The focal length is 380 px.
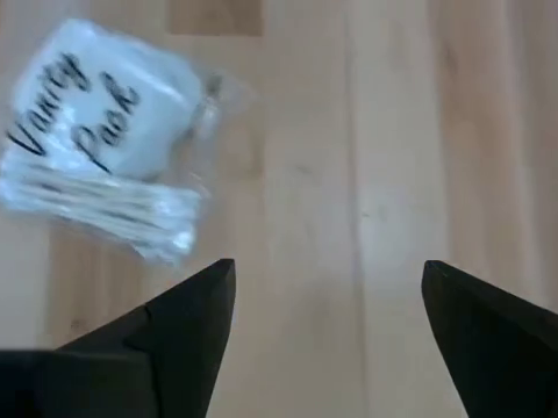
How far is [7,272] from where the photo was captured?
15.7 cm

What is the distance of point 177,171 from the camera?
164 mm

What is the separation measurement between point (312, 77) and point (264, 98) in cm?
2.5

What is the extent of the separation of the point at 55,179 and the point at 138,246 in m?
0.04

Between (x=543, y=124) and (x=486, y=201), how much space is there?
5.3 centimetres

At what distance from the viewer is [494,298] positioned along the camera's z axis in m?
0.08

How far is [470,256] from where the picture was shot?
17.1 cm

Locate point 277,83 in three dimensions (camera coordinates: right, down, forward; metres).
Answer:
(-0.001, -0.059, 0.179)

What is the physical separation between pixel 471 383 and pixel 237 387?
0.333 ft

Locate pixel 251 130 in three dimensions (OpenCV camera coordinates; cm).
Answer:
(-1.2, -3.6, 17.4)

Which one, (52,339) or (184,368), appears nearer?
(184,368)

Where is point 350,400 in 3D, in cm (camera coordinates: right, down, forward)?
(3.0, 8.1, 15.8)

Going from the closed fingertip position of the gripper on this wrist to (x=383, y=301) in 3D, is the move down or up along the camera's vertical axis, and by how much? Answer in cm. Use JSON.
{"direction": "down", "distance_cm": 2.2}

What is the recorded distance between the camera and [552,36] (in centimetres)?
19.5

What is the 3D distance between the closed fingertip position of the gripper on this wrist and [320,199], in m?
0.07

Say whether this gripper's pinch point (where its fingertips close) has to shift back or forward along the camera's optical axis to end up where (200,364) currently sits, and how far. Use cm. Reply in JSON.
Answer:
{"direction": "back", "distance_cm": 2.9}

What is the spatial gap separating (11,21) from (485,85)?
226 mm

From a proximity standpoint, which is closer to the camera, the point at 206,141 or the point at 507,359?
the point at 507,359

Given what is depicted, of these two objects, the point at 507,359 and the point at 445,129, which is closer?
the point at 507,359

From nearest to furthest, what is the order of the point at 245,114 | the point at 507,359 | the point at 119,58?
the point at 507,359, the point at 119,58, the point at 245,114

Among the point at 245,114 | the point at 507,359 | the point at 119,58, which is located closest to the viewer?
the point at 507,359

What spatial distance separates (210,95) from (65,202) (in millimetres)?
76

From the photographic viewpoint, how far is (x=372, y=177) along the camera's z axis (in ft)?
0.57

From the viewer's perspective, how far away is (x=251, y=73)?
17.8cm

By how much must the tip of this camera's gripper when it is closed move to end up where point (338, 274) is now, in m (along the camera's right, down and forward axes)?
(0.012, 0.010, 0.057)

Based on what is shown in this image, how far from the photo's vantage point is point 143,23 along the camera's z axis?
7.04 inches

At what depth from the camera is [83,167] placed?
14.6 centimetres
